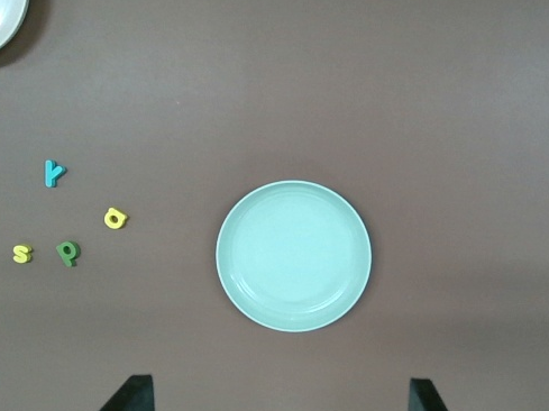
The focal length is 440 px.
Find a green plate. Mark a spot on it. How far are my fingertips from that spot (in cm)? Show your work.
Where the fingertips would meet: pixel (285, 387), depth: about 16.4 cm
Green plate: pixel (292, 254), depth: about 57.3 cm
Ahead = object depth - fingertip depth = 57.3 - 16.4 = 40.9 cm
Right of the fingertips: about -1.7 cm
Down from the fingertips: about -2.7 cm
Distance = sqrt(ahead^2 + right^2 + down^2) = sqrt(40.9^2 + (-1.7)^2 + (-2.7)^2) = 41.0 cm
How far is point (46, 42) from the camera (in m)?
0.541
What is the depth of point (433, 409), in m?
0.124
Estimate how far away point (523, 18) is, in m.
0.521
